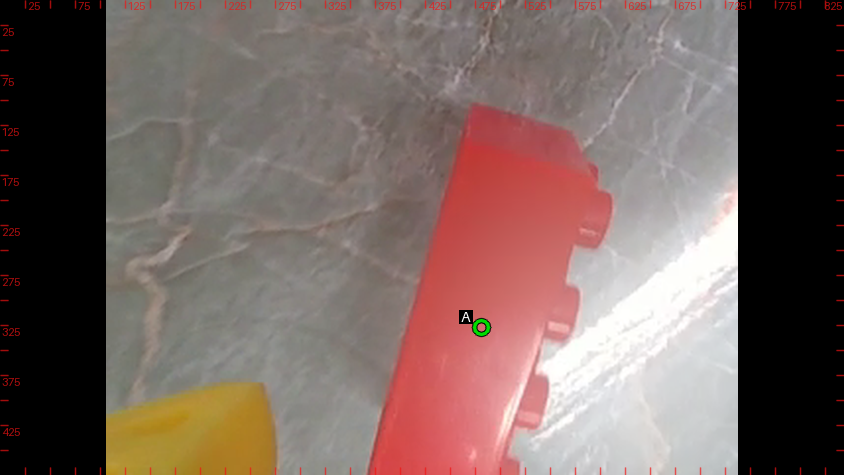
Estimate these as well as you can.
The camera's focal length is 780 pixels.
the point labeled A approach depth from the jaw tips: 20 mm.
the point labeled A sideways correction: 8 mm left.
